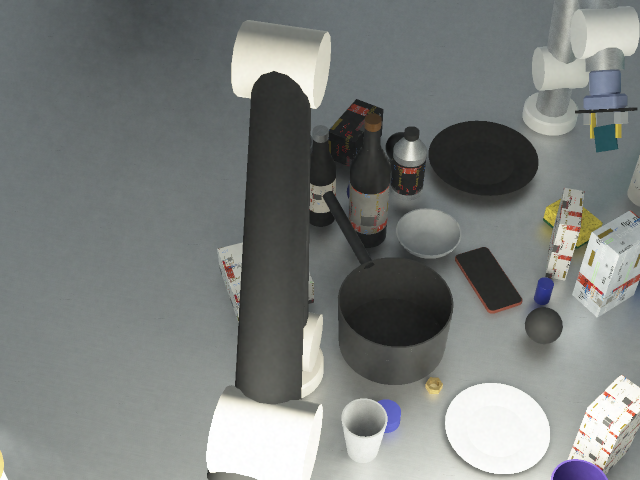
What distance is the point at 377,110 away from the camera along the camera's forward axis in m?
2.042

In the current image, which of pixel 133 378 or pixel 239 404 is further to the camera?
pixel 133 378

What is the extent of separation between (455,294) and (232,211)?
0.487m

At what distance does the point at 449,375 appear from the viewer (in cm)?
168.1

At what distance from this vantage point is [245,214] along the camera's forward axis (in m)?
1.157

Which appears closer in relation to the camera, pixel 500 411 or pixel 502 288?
pixel 500 411

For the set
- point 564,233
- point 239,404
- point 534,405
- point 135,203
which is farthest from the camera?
point 135,203

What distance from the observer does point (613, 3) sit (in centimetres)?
176.7

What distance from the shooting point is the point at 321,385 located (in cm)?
166.8

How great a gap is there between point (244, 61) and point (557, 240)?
2.622 ft

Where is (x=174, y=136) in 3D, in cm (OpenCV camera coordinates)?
(-32.1, -22.8, 210.3)

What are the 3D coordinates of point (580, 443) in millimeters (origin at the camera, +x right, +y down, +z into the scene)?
(414, 323, 1514)

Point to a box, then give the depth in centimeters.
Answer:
(350,131), 199.7 centimeters

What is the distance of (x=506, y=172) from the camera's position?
2.019 meters

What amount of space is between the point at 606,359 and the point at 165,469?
0.795m

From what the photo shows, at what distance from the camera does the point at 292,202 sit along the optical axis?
3.737ft

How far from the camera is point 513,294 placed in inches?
70.57

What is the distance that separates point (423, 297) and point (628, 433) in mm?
443
